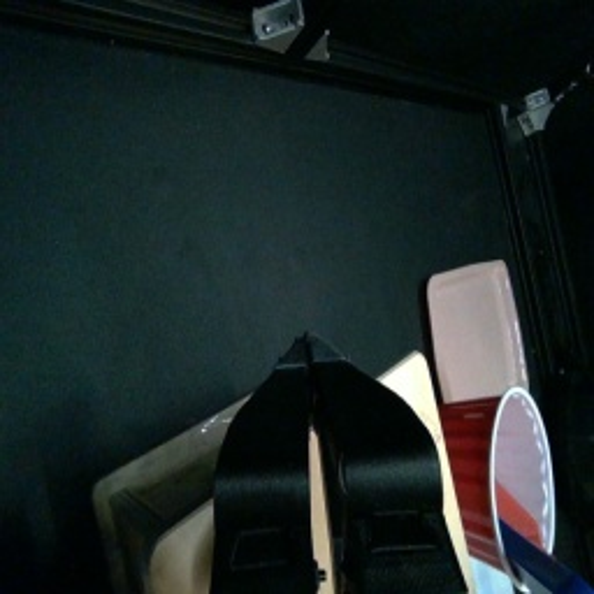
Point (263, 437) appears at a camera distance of 8.0 centimeters.
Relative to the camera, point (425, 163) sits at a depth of 40.4 centimeters.
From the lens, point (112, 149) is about 21.4 centimeters away.
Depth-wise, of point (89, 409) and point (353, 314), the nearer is point (89, 409).
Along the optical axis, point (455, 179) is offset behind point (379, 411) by 35.1 centimeters.
